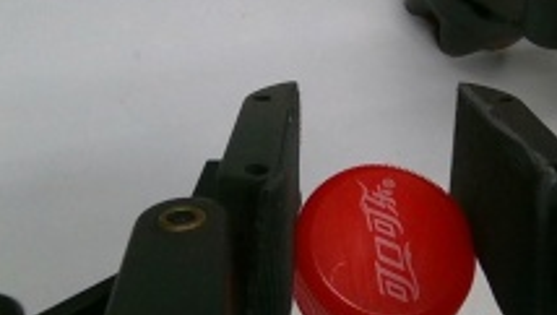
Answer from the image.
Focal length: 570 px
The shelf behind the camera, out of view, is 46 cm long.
How far away from the viewer does the point at (209, 19) sit, in millimetres? A rough figure will do. 217 mm.
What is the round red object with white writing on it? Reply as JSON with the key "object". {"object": "bottle cap"}
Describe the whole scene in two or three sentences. A round red cap with white lettering sits between two black gripper fingers. The background is a plain, pale grey-white surface. Part of another dark object shows in the top right corner.
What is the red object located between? The two black gripper fingers
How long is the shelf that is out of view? The shelf is 46 cm long.
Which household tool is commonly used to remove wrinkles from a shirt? A clothes iron
Is it the case that the point at (404, 287) lies farther from the camera than the point at (191, 58)? No.
